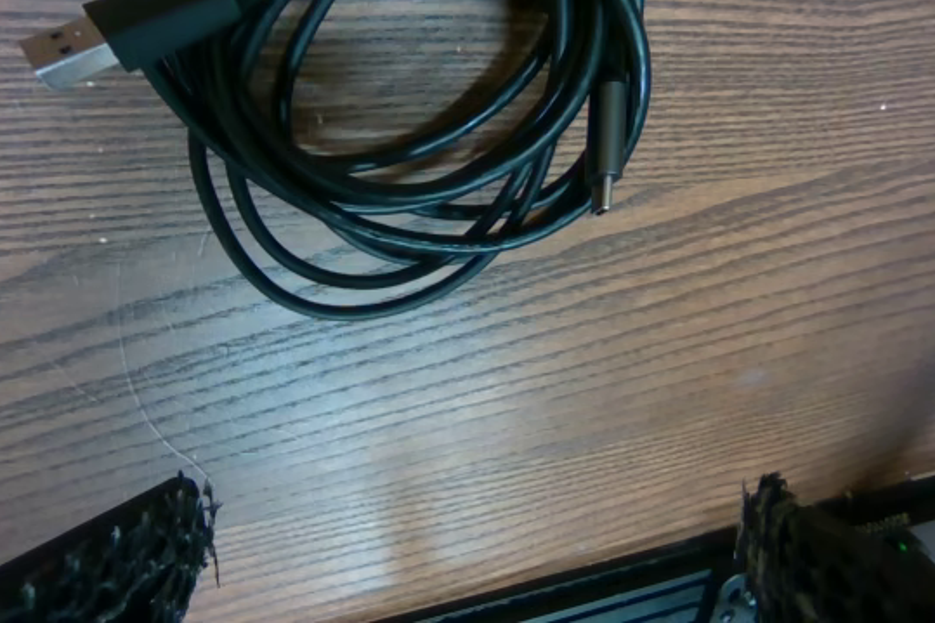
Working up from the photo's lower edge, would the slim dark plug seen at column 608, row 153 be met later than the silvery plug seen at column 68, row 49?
no
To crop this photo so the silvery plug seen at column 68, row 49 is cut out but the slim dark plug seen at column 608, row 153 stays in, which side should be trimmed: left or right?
left
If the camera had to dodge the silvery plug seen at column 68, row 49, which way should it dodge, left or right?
right
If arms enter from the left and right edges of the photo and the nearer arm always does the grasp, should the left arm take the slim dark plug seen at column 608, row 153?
no
